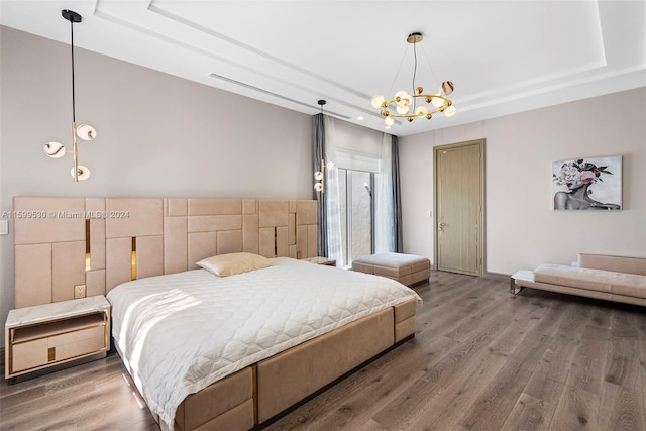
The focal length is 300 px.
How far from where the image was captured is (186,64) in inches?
130

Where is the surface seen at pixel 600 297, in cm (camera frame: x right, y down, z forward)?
(344, 102, 376)

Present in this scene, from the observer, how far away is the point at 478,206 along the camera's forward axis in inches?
220

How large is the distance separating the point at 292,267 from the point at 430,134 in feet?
14.3

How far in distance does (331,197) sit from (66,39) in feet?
12.6

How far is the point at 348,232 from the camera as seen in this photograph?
235 inches

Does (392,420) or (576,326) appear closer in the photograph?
(392,420)

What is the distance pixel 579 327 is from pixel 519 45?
3.06 m

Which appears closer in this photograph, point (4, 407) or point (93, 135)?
point (4, 407)

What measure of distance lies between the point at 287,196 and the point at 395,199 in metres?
2.77

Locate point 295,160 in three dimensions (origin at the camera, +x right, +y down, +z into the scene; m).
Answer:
(-0.45, -0.89, 4.91)

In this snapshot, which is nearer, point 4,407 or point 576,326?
point 4,407

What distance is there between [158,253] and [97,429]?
1.75m

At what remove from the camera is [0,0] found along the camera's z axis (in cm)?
229

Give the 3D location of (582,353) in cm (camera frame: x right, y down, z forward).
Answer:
(231, 123, 269)

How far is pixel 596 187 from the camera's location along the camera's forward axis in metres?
4.35

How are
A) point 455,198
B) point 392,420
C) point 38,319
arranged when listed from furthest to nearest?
point 455,198 → point 38,319 → point 392,420

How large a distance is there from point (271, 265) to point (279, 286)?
93 cm

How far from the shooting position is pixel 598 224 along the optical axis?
4391 millimetres

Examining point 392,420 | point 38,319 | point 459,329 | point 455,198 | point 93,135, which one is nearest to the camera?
point 392,420

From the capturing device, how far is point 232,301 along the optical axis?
2.39m

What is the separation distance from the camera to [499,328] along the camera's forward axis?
10.7ft

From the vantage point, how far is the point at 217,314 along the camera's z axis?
2.11 metres
